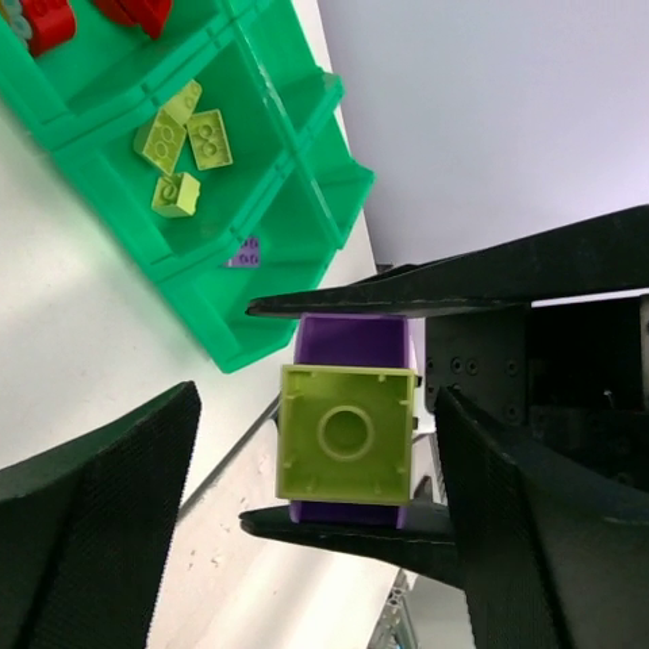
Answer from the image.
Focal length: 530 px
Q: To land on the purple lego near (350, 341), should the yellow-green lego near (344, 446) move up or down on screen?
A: up
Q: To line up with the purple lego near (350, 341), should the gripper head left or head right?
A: right
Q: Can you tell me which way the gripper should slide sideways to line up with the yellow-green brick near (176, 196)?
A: left
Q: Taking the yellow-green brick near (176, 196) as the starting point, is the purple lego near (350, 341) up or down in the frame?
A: down
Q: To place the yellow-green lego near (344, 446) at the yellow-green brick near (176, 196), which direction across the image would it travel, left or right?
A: left
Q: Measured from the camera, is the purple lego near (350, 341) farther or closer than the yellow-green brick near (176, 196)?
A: closer
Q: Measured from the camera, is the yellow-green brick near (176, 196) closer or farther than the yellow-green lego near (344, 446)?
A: farther
